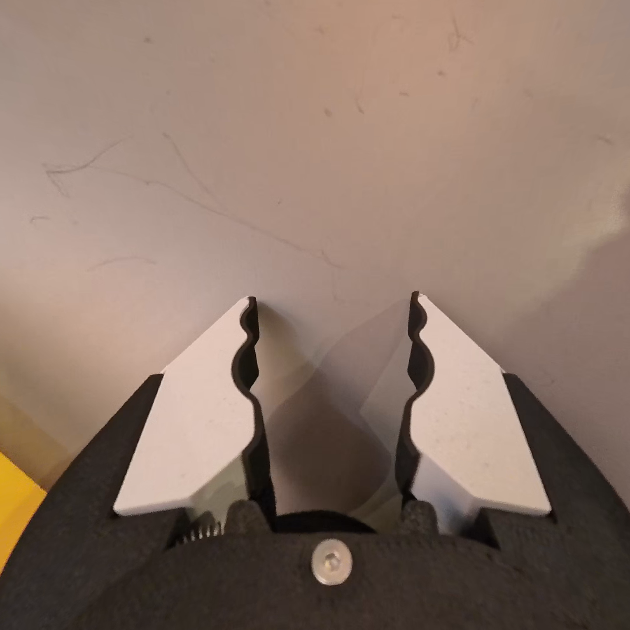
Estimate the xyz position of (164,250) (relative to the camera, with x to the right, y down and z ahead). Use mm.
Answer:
(-71, -30, 167)

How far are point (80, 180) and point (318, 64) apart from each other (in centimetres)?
13.6

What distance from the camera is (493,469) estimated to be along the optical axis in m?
0.062

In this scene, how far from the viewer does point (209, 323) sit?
6.19 inches

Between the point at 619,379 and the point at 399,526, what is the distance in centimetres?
14.4

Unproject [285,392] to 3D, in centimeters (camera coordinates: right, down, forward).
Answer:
(-1.2, 3.5, 14.7)

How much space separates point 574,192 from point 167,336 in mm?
205

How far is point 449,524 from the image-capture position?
6.3 centimetres

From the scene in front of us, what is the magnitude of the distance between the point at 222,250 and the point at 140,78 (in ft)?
0.355

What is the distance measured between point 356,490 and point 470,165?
0.161 meters

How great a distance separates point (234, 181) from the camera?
0.564ft

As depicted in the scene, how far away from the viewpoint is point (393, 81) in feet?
0.579

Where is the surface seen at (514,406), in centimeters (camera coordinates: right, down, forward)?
(4.8, 2.2, 7.6)

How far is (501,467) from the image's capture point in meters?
0.063

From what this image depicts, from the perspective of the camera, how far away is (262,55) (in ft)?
0.610

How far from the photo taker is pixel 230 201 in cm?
17.0

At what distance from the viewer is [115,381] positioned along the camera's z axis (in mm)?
155
